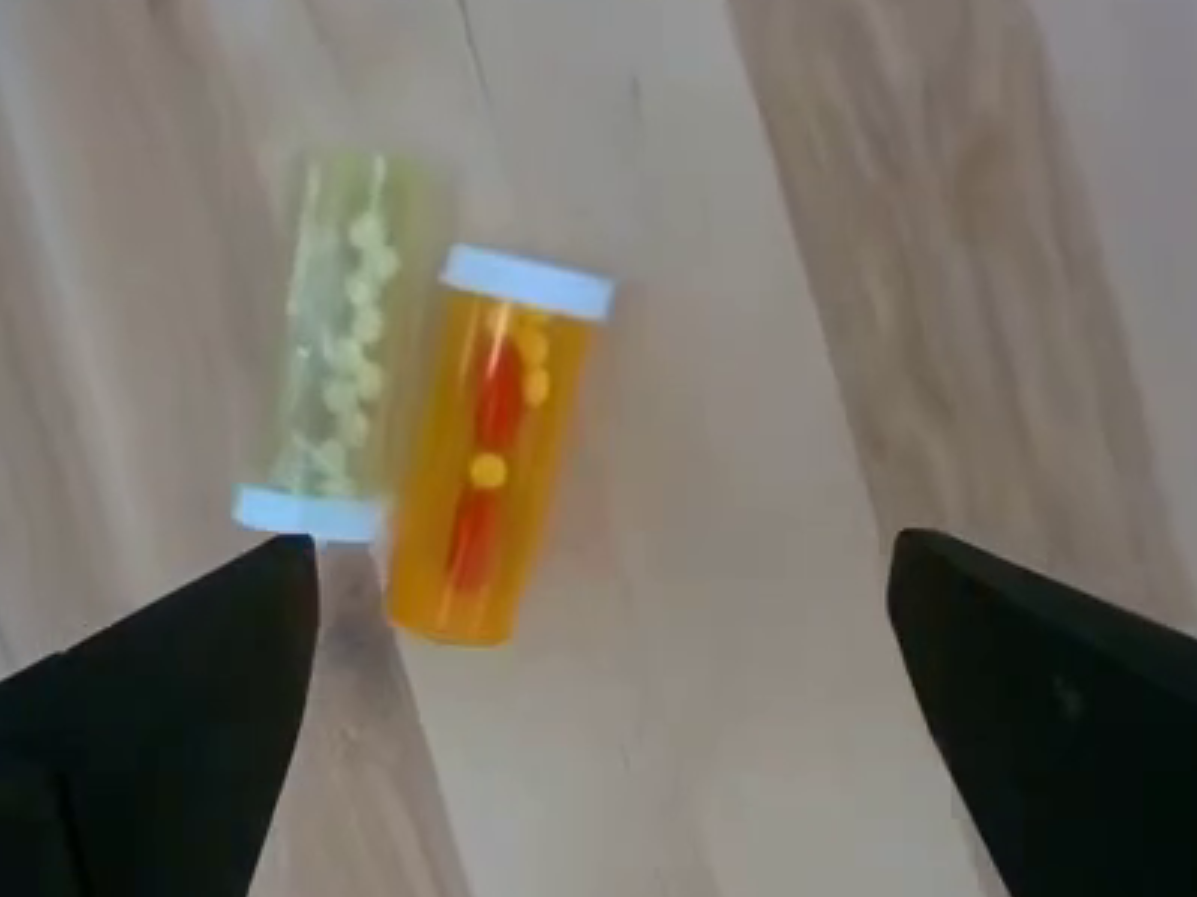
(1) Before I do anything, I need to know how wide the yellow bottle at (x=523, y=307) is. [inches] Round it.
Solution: Around 1in
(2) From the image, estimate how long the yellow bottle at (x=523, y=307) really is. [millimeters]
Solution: Around 62mm
